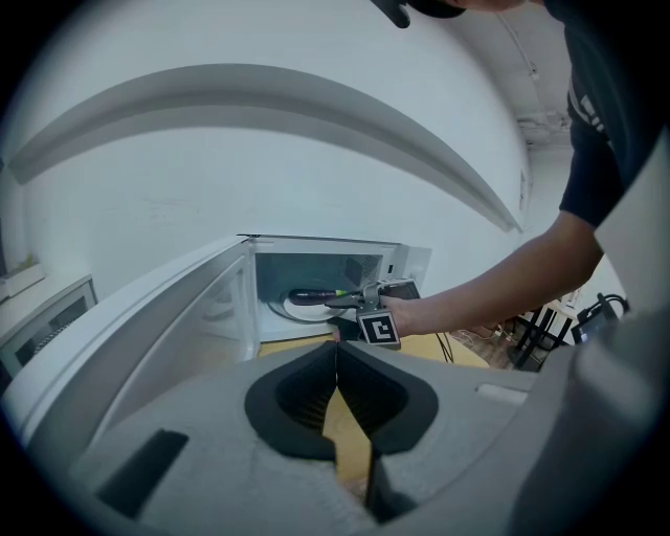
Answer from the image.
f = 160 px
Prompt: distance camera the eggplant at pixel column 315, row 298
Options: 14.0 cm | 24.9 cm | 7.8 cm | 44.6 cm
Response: 44.6 cm

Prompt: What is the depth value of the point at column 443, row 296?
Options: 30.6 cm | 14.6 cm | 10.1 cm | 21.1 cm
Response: 21.1 cm

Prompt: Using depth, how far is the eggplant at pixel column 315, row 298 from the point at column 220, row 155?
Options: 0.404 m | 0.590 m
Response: 0.590 m

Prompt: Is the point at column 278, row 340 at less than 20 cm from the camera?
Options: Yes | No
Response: No

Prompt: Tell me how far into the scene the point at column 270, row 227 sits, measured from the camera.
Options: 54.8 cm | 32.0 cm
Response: 54.8 cm

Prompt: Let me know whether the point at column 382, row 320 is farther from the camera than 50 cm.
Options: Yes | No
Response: No

